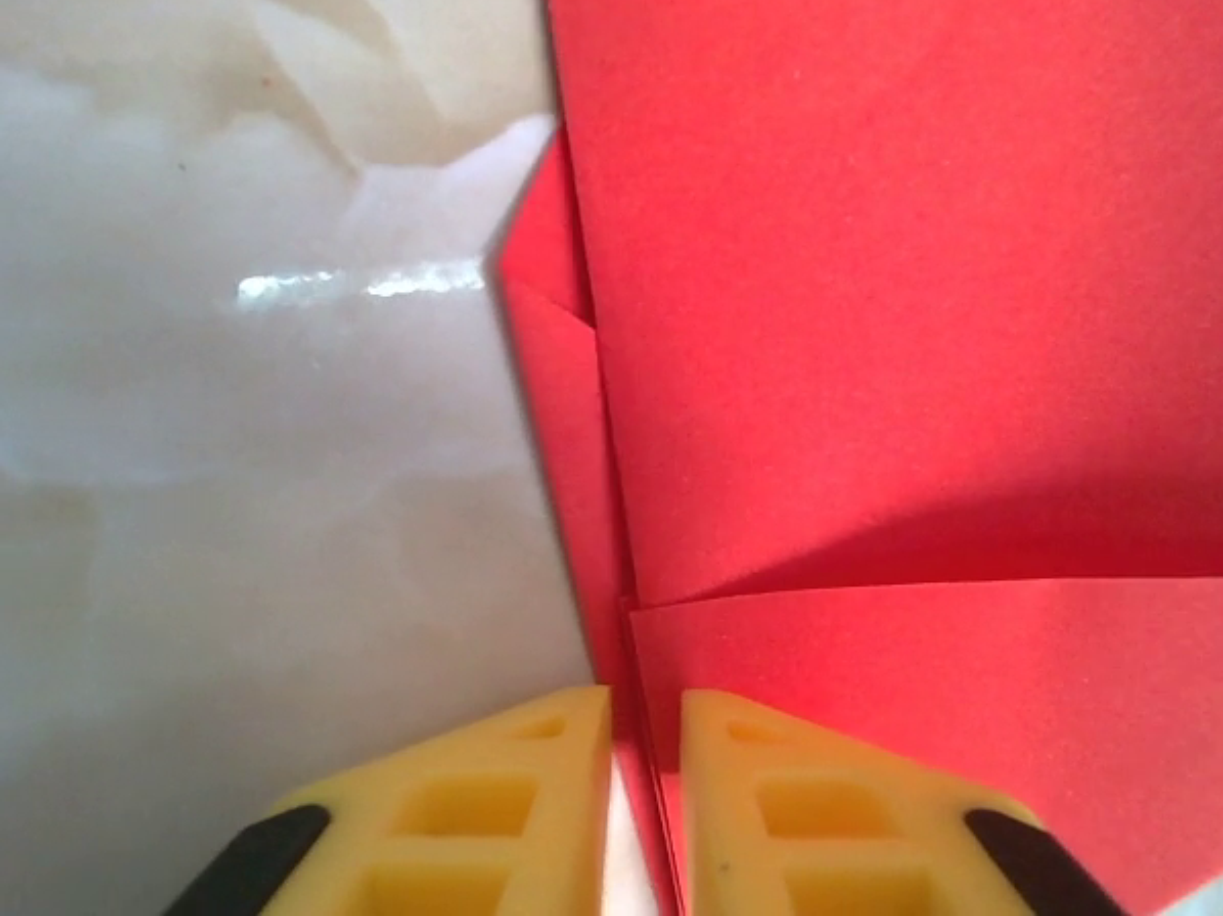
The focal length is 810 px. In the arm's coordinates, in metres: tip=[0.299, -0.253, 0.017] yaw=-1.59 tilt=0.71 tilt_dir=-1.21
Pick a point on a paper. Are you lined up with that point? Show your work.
Paper: pixel (919, 344)
Where the gripper would land, going straight down: (647, 725)
Gap right in the image ~ 0.028 m
Gap up in the image ~ 0.044 m
Image right, in the arm's axes = (cos(yaw), sin(yaw)) = (cos(-1.59), sin(-1.59)) = (-0.019, -1.000)
Image up, in the arm's axes = (-sin(yaw), cos(yaw)) = (1.000, -0.019)
Move = gap right * image right + gap up * image up = 0.028 * (-0.019, -1.000) + 0.044 * (1.000, -0.019) = (0.043, -0.029) m
New position = tip + move = (0.299, -0.253) + (0.043, -0.029) = (0.342, -0.282) m
Length of the move = sqrt(0.043**2 + (-0.029)**2) = 0.052 m
Lined up (within 0.02 m)? 0.052 >= 0.02, so no
